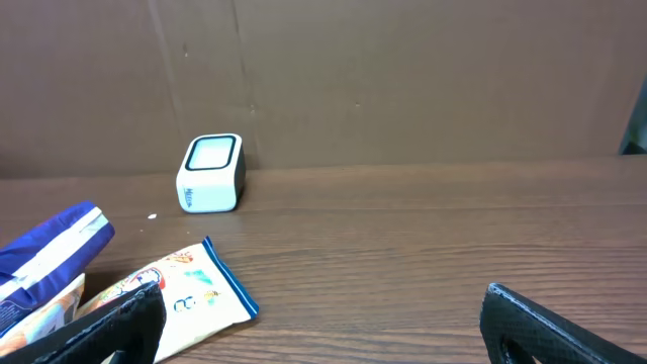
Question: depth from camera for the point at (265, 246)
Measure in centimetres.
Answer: 42.3

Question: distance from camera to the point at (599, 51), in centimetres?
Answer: 53.0

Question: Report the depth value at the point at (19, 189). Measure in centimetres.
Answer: 64.8

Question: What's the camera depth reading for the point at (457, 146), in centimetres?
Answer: 61.6

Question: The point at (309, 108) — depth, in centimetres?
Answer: 60.3

